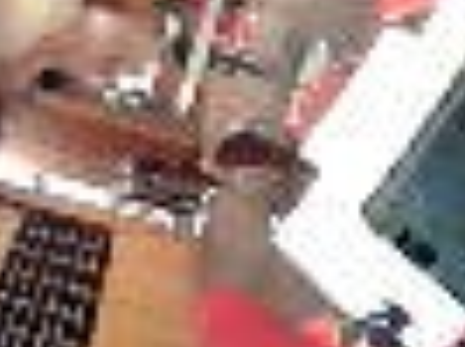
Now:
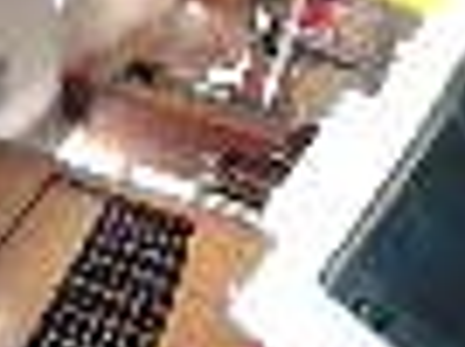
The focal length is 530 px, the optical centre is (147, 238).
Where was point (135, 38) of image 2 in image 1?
[44, 49]
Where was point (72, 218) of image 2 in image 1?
out of view
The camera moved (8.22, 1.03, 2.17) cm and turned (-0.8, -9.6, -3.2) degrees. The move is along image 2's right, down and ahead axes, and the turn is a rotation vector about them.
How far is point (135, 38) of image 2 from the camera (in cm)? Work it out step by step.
Same point in image 1: (44, 49)
Lens distortion: too large to triangulate
Depth ≈ 601.4 cm
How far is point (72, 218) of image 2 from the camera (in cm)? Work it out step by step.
Same point in image 1: out of view, so can't triangulate
Depth ≈ 434.7 cm
